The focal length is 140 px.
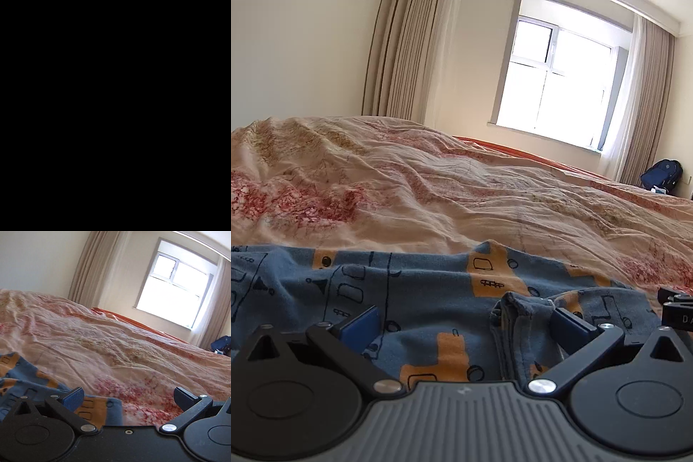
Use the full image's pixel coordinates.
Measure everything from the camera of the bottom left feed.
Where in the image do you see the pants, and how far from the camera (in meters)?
(25, 384), 0.146 meters

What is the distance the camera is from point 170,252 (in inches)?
97.67

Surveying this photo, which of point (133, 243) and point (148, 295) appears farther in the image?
point (148, 295)

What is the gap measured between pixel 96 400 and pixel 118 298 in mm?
2621

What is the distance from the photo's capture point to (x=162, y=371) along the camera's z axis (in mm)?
319

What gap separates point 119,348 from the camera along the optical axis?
0.380m

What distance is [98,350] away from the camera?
1.049 ft

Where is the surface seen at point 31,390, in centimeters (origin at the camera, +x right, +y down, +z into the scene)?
(-10.7, 5.2, 14.4)

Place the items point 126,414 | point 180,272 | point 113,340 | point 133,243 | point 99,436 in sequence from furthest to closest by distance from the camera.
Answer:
1. point 180,272
2. point 133,243
3. point 113,340
4. point 126,414
5. point 99,436

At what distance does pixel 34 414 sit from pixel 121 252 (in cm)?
283.8

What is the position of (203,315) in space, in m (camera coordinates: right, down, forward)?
(1.678, -0.625, 2.242)

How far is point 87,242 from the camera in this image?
2.189 metres

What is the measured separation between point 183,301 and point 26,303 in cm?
335.2

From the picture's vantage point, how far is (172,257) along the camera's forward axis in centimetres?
266.4

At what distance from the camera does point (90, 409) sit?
15.2 cm

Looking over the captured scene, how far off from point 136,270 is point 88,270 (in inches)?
36.04

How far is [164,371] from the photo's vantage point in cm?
32.1

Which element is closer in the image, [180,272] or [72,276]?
[72,276]
